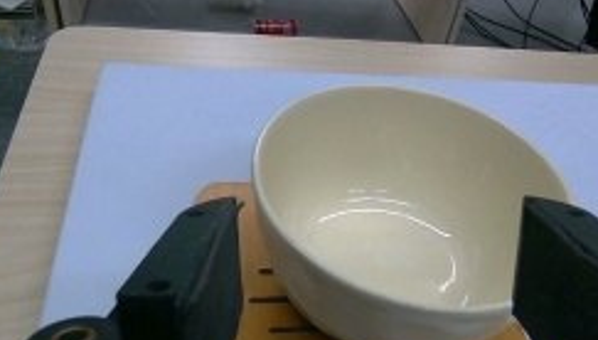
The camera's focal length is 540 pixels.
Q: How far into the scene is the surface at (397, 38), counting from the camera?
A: 1.968 metres.
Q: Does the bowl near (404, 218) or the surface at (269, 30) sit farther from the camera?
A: The surface at (269, 30).
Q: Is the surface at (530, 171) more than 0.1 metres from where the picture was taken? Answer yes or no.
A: Yes.
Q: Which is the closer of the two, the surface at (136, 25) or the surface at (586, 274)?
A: The surface at (586, 274).
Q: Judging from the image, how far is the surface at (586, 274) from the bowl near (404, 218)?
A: 0.180 metres.
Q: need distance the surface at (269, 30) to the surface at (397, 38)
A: 0.491 metres.
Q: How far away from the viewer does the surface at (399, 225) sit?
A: 0.252 metres.
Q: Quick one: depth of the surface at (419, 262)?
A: 0.240 metres.
